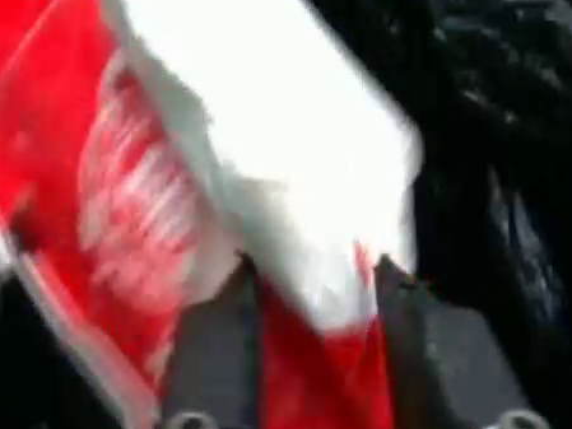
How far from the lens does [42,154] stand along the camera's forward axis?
142 millimetres

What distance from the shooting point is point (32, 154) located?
0.464 feet

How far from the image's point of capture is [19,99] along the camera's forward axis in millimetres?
143

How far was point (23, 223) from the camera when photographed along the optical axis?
0.459ft

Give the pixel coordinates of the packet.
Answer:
(85,163)
